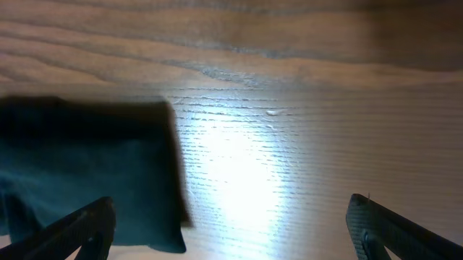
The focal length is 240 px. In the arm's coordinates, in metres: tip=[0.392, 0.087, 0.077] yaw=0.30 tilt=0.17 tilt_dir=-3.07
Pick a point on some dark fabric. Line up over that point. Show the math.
Dark fabric: pixel (81, 155)
Going straight down, the gripper lands at: (249, 130)
Offset right in the image ≈ -0.130 m
Offset up in the image ≈ -0.021 m
Image right, in the arm's axes = (cos(yaw), sin(yaw)) = (cos(0.30), sin(0.30)) = (0.955, 0.296)
Image up, in the arm's axes = (-sin(yaw), cos(yaw)) = (-0.296, 0.955)
Move = offset right · image right + offset up · image up = -0.130 · (0.955, 0.296) + (-0.021) · (-0.296, 0.955) = (-0.118, -0.059) m
New position = tip + move = (0.392, 0.087) + (-0.118, -0.059) = (0.274, 0.028) m
Length of the move = √((-0.118)² + (-0.059)²) = 0.132 m
Lined up to begin with (within 0.02 m)? 0.132 ≥ 0.02, so no
